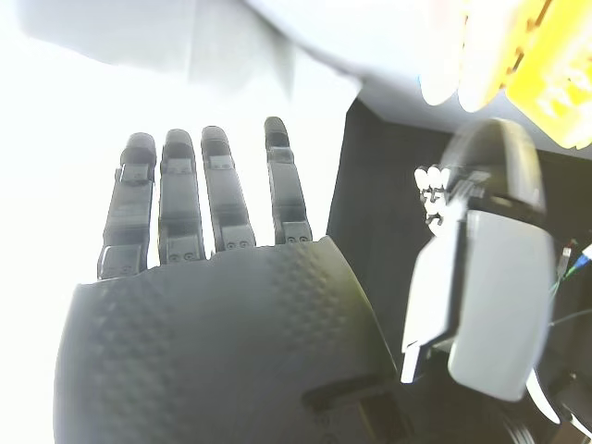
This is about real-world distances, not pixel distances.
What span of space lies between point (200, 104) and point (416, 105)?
17.23 inches

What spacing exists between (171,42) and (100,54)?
7.6 cm

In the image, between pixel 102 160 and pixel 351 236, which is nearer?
pixel 102 160

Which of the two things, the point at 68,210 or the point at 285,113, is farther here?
the point at 285,113

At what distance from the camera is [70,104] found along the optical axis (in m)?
0.287

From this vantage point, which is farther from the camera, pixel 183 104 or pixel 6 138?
pixel 183 104

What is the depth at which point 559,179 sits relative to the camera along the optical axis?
710 millimetres

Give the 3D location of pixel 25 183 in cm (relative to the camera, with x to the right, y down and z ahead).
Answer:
(-28.1, -5.7, 28.8)

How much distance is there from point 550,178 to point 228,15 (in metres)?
0.828

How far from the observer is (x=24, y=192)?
291 mm

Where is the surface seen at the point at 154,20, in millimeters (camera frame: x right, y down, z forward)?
(-151, -230, 297)

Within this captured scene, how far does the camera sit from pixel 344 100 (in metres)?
0.505

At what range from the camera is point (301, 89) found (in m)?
0.473

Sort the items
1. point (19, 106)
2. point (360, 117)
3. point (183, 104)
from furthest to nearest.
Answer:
point (360, 117), point (183, 104), point (19, 106)

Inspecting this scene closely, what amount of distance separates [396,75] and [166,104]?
1.156 ft

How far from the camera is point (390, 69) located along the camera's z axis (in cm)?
44.8

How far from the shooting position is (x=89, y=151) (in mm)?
318

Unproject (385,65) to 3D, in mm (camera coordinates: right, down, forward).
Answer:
(133, -262, 437)

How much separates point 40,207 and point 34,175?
0.118 ft

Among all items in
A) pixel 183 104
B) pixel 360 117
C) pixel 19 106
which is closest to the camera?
pixel 19 106

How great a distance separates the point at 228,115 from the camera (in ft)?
1.355

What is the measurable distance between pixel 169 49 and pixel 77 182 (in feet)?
0.600

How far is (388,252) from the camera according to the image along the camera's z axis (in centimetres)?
86.4
